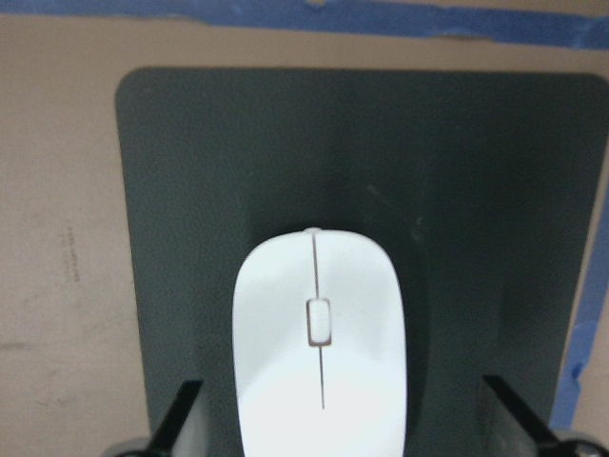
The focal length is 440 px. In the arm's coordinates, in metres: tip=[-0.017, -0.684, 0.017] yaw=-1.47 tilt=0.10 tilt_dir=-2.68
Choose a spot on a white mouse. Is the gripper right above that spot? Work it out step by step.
White mouse: at (320, 340)
Spot straight below the gripper: (339, 387)
Offset right in the image: about -0.008 m
Offset up in the image: about 0.024 m
Image right, in the arm's axes = (cos(yaw), sin(yaw)) = (cos(-1.47), sin(-1.47)) = (0.101, -0.995)
Image up, in the arm's axes = (-sin(yaw), cos(yaw)) = (0.995, 0.101)
Move = offset right * image right + offset up * image up = -0.008 * (0.101, -0.995) + 0.024 * (0.995, 0.101) = (0.023, 0.010) m
New position = tip + move = (-0.017, -0.684) + (0.023, 0.010) = (0.006, -0.674) m
Distance to move = sqrt(0.023^2 + 0.010^2) = 0.025 m
Lined up (within 0.02 m)? 0.025 >= 0.02, so no
